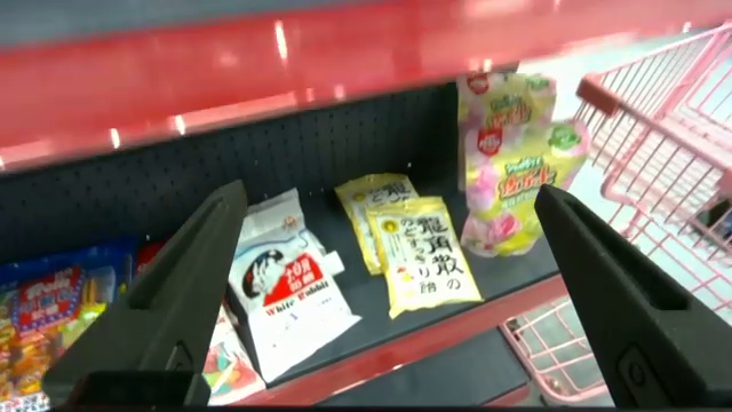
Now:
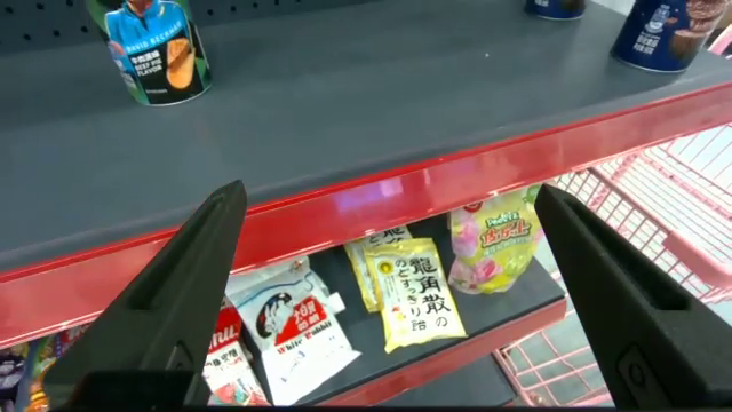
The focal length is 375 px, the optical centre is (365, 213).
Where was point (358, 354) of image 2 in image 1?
[358, 318]
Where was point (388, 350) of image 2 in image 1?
[393, 315]
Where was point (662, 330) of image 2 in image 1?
on the gripper
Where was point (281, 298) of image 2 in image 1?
[272, 255]
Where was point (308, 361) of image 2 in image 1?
[301, 324]
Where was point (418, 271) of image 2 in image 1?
[426, 231]
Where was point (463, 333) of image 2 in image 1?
[479, 297]
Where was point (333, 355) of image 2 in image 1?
[330, 319]
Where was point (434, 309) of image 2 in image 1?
[445, 270]
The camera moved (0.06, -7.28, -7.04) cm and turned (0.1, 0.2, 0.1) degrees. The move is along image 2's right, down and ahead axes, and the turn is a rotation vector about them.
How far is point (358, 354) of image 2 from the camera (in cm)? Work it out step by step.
In image 1: (358, 318)
Lens distortion: small
Corrected for the turn = (358, 318) rotated by (-0.1, -0.2, -0.1) degrees = (357, 319)
Parallax in y = 319 − 354 = -35 px
Pixels from centre = 319 − 213 = 106 px
Depth = (focal length × move down − pixels from centre × move ahead) ÷ parallax = (375 × (-7.28) − 106 × (-7.04)) ÷ (-35) = (-2730 − (-746.24)) ÷ (-35) = -1983.76 ÷ (-35) = 56.7 cm
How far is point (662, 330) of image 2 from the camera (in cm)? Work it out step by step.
In image 1: it moves with the camera, so can't triangulate
Depth by eye ≈ 7.2 cm
